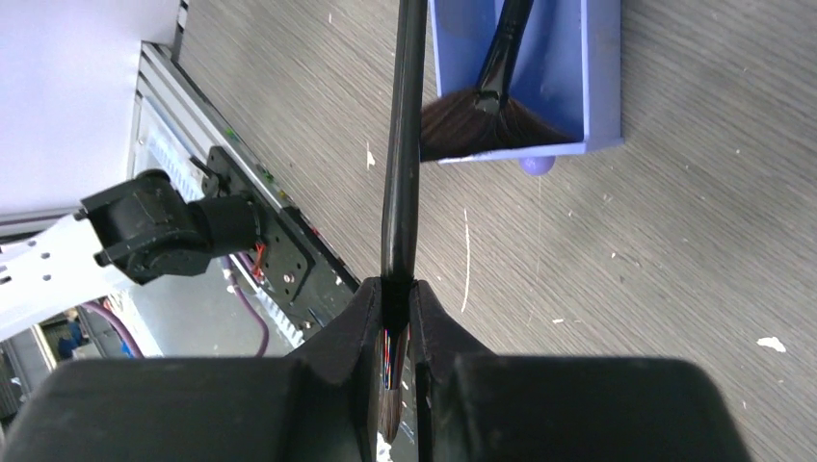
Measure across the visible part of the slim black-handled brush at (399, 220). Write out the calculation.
Real size ≈ 1.1 cm
Edge pixels: (383, 220), (417, 221)
Apparent size = √((417 - 383)² + (221 - 220)²) = 34 px
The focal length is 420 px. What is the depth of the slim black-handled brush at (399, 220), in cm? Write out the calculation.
Depth = focal length · real size / apparent size = 420 · 1.1 / 34 = 13.6 cm
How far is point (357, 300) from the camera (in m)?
0.117
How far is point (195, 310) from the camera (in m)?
0.607
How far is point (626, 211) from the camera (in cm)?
23.5
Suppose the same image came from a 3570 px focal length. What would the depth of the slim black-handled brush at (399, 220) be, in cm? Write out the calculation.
Depth = focal length · real size / apparent size = 3570 · 1.1 / 34 = 115.5 cm
